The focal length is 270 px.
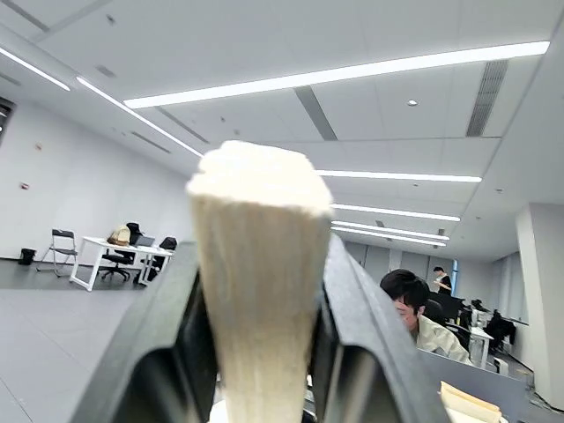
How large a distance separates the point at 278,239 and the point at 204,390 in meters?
0.043

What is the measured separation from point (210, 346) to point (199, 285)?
16 mm

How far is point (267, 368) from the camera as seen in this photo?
6.9 cm

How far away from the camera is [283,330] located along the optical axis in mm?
63

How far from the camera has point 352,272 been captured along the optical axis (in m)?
0.065

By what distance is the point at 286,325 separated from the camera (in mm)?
63

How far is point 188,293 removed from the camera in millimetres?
60

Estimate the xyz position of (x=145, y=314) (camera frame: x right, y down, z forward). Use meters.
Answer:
(-0.027, 0.020, 0.056)

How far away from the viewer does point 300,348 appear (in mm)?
66

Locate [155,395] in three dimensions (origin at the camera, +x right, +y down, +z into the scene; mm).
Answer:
(-24, 35, 53)

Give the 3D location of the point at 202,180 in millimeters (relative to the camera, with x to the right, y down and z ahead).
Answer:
(-15, -8, 54)

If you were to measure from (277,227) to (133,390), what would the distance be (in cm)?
3.9

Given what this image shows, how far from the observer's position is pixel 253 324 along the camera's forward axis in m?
0.062

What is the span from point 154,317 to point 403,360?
0.050 m

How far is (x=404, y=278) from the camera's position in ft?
3.591

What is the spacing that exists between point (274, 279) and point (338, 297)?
0.050 feet

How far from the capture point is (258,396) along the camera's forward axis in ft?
0.247

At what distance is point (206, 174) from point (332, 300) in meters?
0.039
